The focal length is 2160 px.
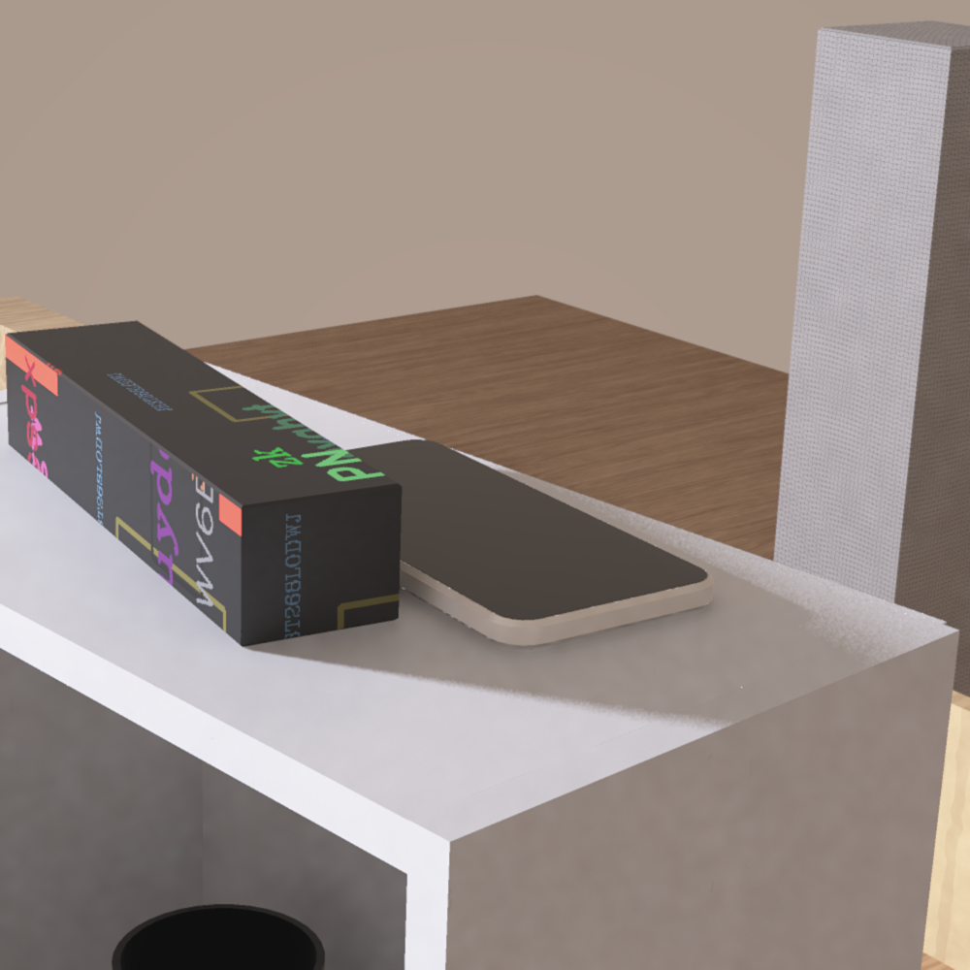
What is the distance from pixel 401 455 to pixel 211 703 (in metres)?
0.189

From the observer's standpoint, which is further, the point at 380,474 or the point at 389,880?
the point at 389,880

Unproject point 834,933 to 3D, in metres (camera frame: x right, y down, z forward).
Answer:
(0.097, 0.124, 0.599)

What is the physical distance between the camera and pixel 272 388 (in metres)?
0.814

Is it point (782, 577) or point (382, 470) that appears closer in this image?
point (782, 577)

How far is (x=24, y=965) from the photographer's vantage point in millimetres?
856

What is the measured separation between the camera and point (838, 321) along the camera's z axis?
348.9 cm

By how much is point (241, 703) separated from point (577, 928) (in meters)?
0.101

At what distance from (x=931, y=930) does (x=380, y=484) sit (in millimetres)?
1142

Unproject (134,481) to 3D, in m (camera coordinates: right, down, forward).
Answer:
(-0.102, -0.001, 0.630)

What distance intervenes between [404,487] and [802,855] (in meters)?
0.181

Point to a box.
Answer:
(207,481)

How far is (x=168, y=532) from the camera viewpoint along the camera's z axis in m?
0.611

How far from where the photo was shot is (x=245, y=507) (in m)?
0.563

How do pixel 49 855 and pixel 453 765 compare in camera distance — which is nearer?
pixel 453 765

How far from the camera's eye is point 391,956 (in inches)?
32.53

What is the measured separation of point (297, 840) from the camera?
85.6cm

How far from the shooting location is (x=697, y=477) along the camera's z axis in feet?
17.565
